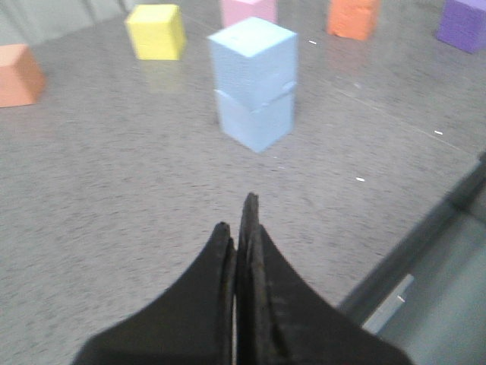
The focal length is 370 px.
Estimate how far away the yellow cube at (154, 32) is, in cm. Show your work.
Actual size ≈ 8.8 cm
Edges: (127, 32), (184, 32)
Apparent size = 184 - 127 = 57 px
Distance = focal length * actual size / apparent size = 370 * 8.8 / 57 = 57.1 cm
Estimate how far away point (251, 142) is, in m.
0.406
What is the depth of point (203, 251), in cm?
10.2
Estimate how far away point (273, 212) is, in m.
0.354
